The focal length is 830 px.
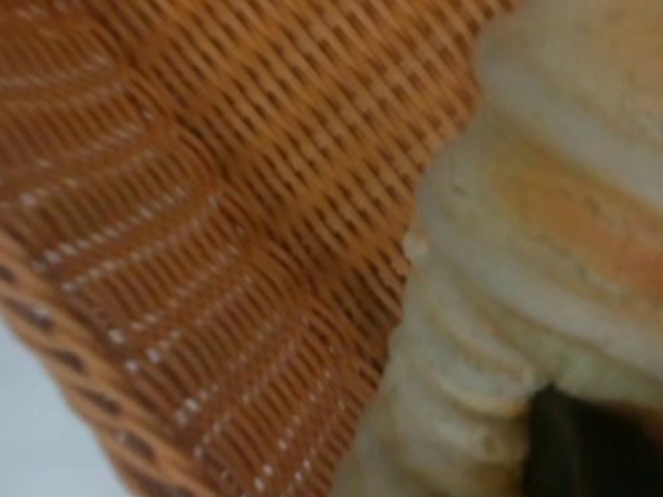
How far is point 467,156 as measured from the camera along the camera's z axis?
0.098 metres

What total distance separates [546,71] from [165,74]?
0.192 meters

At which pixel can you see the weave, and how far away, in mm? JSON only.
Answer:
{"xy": [197, 135], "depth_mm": 265}

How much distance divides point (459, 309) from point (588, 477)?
0.076ft

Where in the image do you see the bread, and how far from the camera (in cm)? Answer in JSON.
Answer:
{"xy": [565, 204], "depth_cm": 8.9}

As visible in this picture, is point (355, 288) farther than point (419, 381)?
Yes

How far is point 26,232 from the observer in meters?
0.200

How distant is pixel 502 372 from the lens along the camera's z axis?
0.320 ft

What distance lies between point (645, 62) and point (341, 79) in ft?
0.574

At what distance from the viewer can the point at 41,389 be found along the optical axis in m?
0.294

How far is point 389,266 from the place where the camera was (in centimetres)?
25.9

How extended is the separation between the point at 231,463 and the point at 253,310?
5.2 cm

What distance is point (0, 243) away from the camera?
0.636ft

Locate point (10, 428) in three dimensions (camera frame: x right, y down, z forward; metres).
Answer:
(-0.116, 0.065, 0.298)

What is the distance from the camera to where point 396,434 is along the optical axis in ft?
0.362

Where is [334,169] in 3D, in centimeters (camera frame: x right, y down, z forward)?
(0.1, -2.4, 25.7)

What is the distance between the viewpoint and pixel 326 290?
265 mm

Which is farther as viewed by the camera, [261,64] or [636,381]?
[261,64]

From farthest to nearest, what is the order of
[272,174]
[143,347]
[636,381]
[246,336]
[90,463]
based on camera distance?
[90,463]
[272,174]
[246,336]
[143,347]
[636,381]
